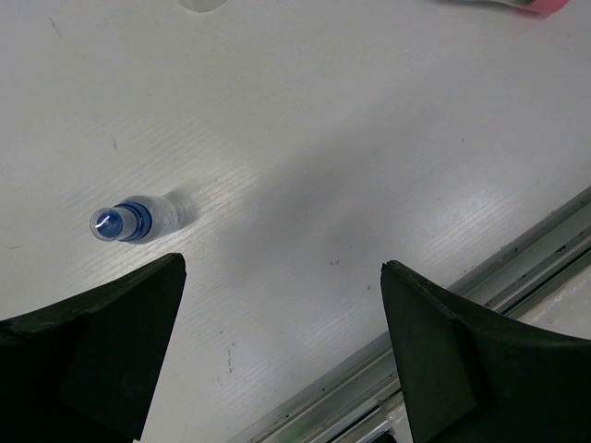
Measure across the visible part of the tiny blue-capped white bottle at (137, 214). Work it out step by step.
Physical size ~ 2.9 cm
Opposite edges: (137, 196), (137, 244)
Size in the image = 244 - 196 = 48 px
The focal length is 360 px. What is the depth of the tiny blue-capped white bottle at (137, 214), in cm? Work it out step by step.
Distance = focal length * physical size / size in the image = 360 * 2.9 / 48 = 21.8 cm
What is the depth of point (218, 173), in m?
0.309
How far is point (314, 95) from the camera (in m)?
0.315
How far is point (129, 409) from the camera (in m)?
0.103
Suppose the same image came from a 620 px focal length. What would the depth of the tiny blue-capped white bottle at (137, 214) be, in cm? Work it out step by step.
Distance = focal length * physical size / size in the image = 620 * 2.9 / 48 = 37.5 cm
